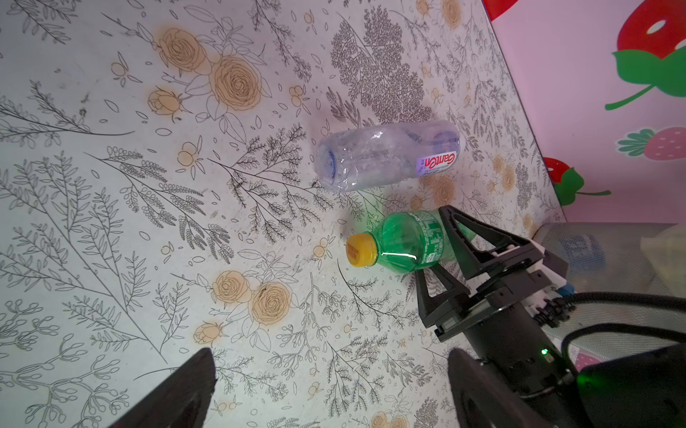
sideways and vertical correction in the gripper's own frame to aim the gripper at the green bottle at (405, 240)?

It's 7.2 cm right and 2.9 cm down.

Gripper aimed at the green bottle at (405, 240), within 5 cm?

no

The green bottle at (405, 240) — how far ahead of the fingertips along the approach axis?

Roughly 13.8 cm ahead of the tips.

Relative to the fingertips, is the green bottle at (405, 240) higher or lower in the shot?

The green bottle at (405, 240) is higher in the shot.

